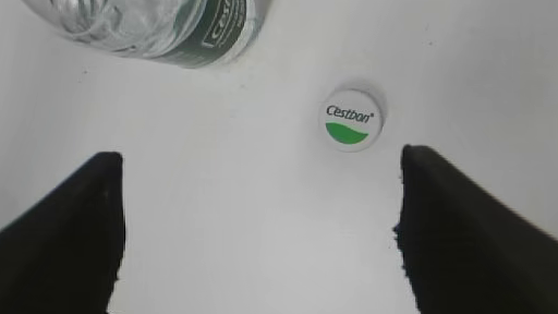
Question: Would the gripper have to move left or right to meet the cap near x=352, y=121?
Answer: Right.

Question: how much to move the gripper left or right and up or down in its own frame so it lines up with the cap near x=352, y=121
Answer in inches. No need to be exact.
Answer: 2 inches to the right, then 2 inches down.

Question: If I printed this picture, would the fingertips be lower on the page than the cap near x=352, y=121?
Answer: Yes.

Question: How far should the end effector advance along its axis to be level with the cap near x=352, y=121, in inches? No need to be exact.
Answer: 5 inches.

